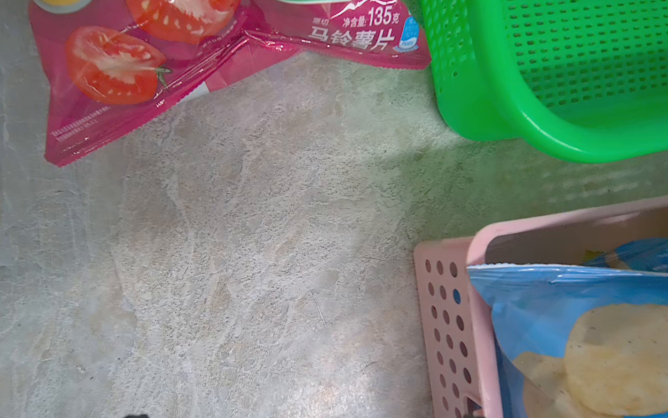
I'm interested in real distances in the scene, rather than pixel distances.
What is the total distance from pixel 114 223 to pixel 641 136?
29.1cm

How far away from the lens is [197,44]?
0.16 m

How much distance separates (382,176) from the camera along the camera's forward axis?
248 mm

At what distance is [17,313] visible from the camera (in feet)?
0.59

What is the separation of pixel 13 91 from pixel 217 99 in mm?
119

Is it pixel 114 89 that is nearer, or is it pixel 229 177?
pixel 114 89

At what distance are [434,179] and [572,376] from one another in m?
0.15

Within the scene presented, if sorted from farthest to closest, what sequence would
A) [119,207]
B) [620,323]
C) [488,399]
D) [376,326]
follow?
[376,326] > [119,207] > [488,399] > [620,323]

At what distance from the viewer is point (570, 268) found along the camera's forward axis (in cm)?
15.8

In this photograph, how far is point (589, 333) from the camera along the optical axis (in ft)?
0.49

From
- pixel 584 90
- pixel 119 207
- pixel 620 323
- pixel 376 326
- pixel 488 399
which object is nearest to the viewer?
pixel 620 323

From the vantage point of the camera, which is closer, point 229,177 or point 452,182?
point 229,177

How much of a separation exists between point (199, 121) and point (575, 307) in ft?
0.74

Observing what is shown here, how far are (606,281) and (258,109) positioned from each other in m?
0.21

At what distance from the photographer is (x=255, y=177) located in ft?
0.73

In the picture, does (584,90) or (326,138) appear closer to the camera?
(326,138)

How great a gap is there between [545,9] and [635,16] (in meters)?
0.09

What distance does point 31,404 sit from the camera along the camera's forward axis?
178 mm

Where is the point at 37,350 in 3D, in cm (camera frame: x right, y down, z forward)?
(-18.0, 8.0, 18.2)

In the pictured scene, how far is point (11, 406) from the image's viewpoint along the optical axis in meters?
0.18

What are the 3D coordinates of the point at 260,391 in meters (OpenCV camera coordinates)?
(-0.050, 0.116, 0.213)

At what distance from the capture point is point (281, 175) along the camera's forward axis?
22.9 cm

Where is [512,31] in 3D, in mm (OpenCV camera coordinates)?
(138, -129, 285)
